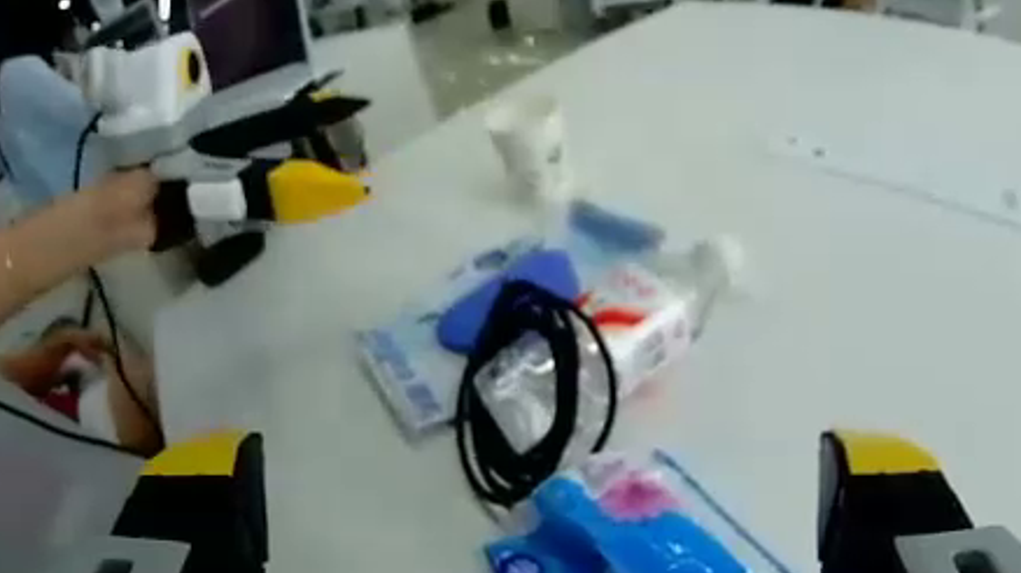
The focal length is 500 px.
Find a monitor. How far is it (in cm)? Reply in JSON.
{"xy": [250, 24], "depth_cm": 61.7}
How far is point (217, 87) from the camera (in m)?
0.71
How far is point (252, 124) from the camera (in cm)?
28.7
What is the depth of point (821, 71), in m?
0.55
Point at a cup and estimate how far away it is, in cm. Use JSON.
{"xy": [523, 126], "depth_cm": 41.1}
